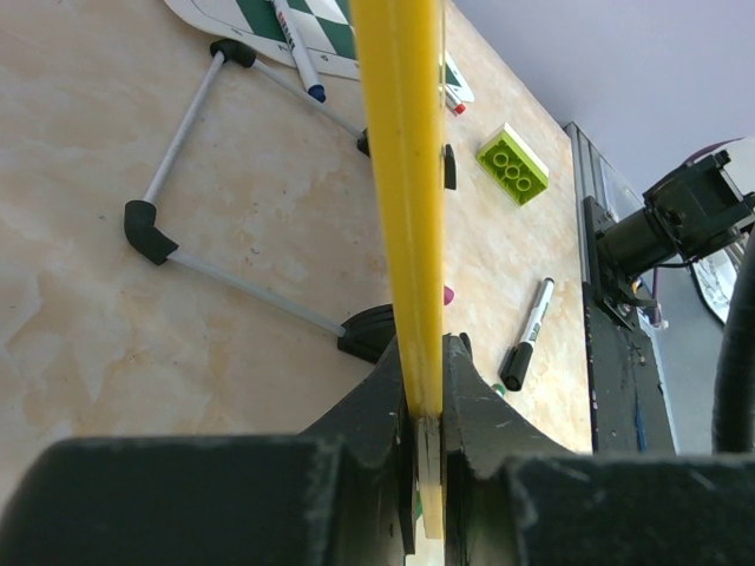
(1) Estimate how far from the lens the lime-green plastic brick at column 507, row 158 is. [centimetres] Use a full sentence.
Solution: The depth of the lime-green plastic brick at column 507, row 158 is 46.4 centimetres.
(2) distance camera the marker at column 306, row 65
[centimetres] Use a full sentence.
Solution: In this image, the depth of the marker at column 306, row 65 is roughly 32.1 centimetres.
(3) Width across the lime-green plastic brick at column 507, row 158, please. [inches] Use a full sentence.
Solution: In reality, the lime-green plastic brick at column 507, row 158 is 1.6 inches wide.
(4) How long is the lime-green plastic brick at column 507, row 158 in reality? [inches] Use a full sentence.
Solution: The span of the lime-green plastic brick at column 507, row 158 along its longest direction is 2.7 inches.
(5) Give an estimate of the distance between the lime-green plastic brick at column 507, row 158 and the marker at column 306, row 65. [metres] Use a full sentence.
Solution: The segment joining the lime-green plastic brick at column 507, row 158 and the marker at column 306, row 65 has a length of 0.209 metres.
